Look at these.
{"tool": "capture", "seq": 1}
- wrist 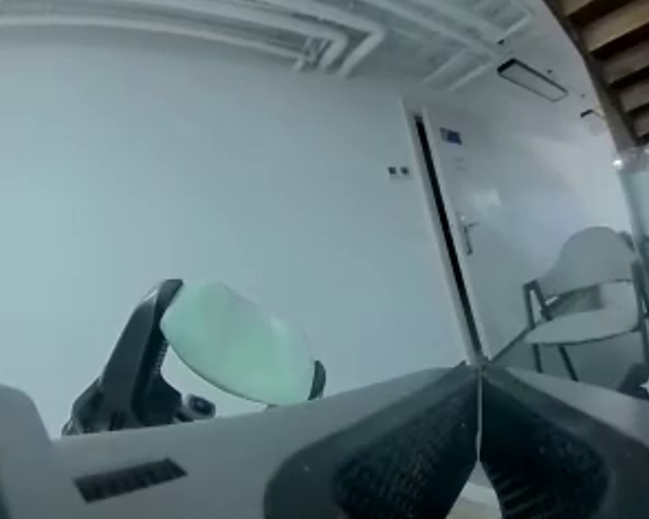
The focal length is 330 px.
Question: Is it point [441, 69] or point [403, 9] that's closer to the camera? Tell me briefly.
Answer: It looks like point [403, 9] is nearer.

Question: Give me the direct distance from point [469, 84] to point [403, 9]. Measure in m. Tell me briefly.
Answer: They're about 1.48 m apart.

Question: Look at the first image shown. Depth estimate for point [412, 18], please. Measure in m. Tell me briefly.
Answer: It's about 1.68 m away.

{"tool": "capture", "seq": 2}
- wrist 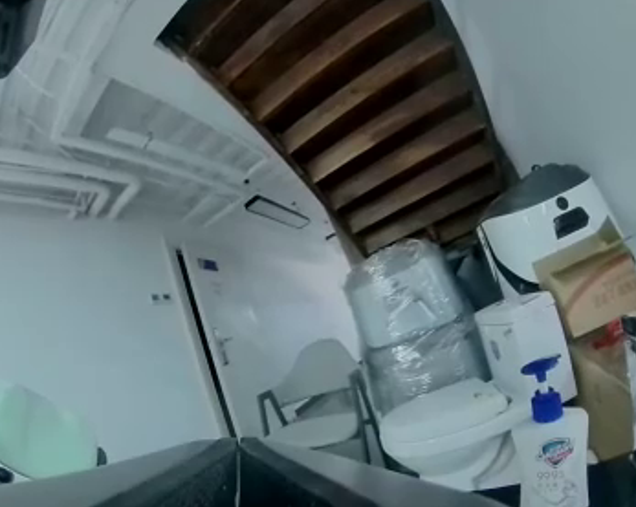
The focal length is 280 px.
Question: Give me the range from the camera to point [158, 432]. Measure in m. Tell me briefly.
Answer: I'd estimate 1.40 m.

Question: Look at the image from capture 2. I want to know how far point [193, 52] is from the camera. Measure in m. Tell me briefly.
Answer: Roughly 1.29 m.

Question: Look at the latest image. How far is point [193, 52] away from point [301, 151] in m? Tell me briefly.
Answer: Somewhere around 0.89 m.

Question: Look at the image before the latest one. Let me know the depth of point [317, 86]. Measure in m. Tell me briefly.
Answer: It's 2.10 m away.

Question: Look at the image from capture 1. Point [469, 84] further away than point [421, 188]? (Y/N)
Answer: Y

